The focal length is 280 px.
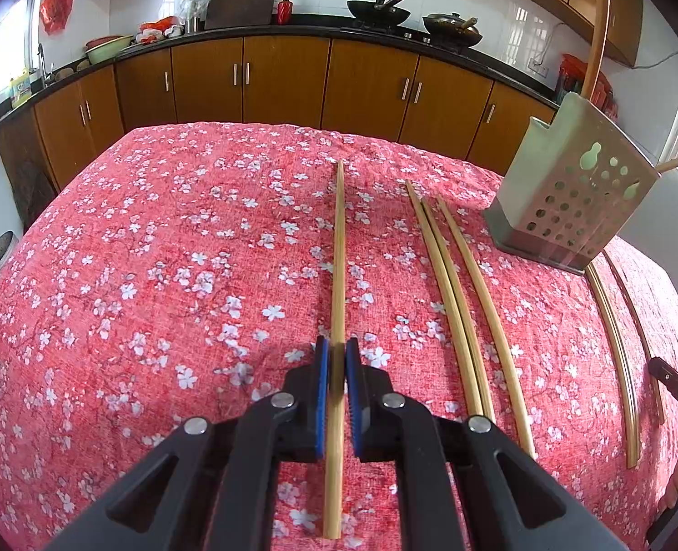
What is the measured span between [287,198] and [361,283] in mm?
90

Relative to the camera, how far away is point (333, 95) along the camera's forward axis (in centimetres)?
106.2

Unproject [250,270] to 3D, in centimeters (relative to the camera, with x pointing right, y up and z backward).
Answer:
(-5.0, 0.3, -15.4)

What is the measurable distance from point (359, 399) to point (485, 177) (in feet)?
1.017

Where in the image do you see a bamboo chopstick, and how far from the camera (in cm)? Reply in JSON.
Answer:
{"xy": [338, 264], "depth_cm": 16.2}

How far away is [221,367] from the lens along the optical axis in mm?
116

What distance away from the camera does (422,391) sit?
12.3cm

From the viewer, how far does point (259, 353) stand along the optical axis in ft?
0.407

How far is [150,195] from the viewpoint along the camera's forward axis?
0.612ft

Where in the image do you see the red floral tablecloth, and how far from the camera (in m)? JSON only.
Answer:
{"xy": [155, 278], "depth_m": 0.139}

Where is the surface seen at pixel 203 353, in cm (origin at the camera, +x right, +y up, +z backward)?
(-6.4, -3.7, -11.9)

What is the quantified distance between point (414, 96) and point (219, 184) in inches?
47.06

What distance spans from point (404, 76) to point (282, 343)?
4.160 feet

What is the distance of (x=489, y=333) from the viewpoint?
150mm

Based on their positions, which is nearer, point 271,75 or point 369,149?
point 369,149

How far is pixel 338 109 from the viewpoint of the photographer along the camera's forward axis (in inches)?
43.88

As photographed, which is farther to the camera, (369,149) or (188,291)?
(369,149)

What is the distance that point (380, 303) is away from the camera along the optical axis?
0.500 ft

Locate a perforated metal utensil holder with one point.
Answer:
[578, 197]

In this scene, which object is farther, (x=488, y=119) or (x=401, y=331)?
(x=488, y=119)
